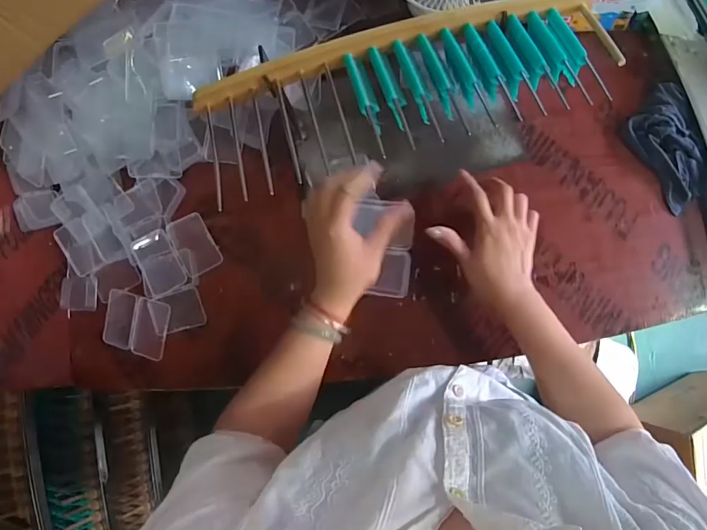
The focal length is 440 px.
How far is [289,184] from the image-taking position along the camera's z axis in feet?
1.968

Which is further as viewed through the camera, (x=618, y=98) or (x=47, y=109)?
(x=618, y=98)

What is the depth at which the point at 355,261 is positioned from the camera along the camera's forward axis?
1.418 ft

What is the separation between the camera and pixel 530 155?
1.772ft

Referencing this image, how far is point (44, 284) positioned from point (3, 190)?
0.542 ft

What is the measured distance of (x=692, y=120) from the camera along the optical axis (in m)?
0.481

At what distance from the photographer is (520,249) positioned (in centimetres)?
45.9

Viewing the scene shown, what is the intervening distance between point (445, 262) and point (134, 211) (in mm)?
436

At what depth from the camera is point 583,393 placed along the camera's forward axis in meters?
0.373

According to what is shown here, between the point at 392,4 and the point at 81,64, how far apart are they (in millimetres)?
466

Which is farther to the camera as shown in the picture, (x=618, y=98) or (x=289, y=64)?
(x=618, y=98)

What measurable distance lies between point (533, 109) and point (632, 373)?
112.4 cm

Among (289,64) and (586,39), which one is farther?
(586,39)

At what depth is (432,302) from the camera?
1.735ft

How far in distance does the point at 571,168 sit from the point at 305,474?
493mm

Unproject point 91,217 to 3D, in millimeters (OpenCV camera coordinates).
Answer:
(-385, -69, 566)

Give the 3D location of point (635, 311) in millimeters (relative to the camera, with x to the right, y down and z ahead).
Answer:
(373, 64, 491)

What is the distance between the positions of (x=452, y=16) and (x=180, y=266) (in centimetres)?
46.2

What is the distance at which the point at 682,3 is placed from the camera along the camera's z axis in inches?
19.35

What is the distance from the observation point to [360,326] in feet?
1.782

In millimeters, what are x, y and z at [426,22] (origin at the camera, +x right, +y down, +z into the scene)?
(85, -264, 427)
